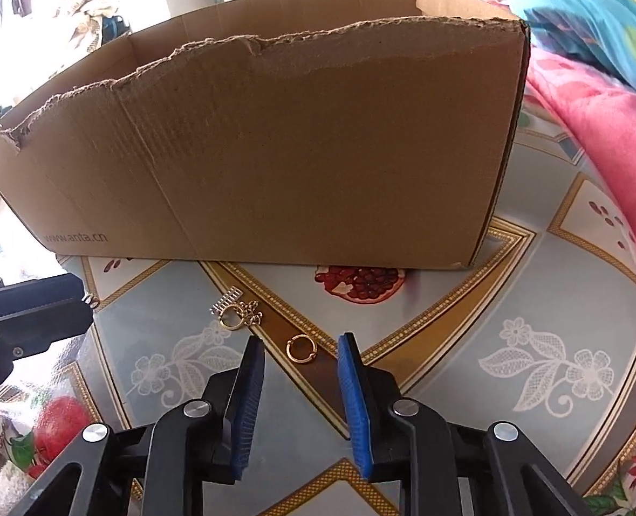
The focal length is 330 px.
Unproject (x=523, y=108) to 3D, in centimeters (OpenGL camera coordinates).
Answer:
(17.6, 12.7, -22.2)

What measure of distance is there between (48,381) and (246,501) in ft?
0.447

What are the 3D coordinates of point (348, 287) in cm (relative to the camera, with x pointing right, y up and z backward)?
(1.5, -1.4, -15.6)

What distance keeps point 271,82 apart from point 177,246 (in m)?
0.109

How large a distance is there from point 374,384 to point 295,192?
76 mm

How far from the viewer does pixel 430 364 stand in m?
0.126

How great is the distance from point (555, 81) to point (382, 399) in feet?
1.293

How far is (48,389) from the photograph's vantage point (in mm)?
131

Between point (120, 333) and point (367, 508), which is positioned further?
point (120, 333)

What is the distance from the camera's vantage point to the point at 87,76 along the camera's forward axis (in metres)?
0.216

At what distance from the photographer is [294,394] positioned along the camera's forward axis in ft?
0.413

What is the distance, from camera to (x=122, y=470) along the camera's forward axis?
6.0 centimetres

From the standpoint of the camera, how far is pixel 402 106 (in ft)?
0.303

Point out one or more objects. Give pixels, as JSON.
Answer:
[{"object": "gold ring", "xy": [301, 349]}]

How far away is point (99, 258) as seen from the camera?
7.59 inches

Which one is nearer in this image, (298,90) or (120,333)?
(298,90)

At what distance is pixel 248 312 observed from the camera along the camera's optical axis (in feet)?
0.501

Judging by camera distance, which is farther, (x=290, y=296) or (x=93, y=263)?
(x=93, y=263)
